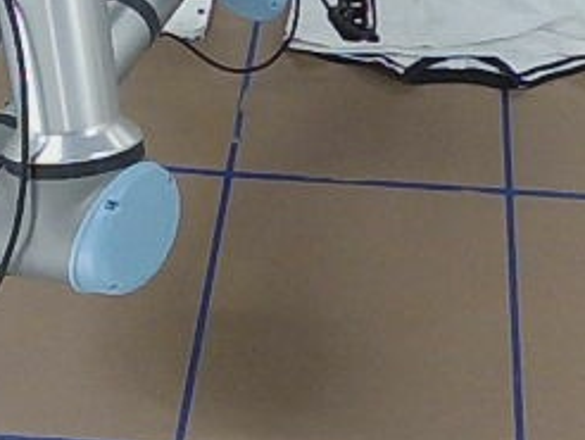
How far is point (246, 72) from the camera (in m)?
1.367
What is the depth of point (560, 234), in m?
1.198
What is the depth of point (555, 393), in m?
1.066
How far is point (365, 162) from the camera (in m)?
1.267
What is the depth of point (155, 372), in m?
1.079
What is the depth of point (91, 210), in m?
0.707
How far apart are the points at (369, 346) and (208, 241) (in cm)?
26.7
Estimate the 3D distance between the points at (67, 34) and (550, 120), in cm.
82.1
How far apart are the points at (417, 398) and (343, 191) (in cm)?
32.1
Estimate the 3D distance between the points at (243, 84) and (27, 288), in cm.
44.5
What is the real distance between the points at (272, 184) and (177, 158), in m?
0.146
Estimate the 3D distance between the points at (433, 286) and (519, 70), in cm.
41.2
